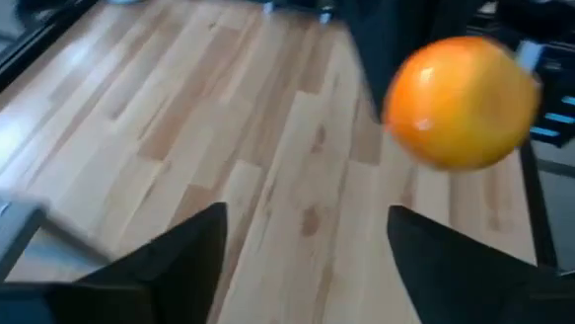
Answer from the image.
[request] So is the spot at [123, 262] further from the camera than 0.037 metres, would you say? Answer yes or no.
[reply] yes
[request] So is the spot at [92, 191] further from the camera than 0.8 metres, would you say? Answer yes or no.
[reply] no
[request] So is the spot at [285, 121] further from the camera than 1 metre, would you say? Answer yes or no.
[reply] no
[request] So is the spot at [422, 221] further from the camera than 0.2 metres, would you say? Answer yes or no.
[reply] no
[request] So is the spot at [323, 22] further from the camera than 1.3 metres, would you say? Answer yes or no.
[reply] no
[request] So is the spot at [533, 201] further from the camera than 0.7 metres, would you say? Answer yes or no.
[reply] no
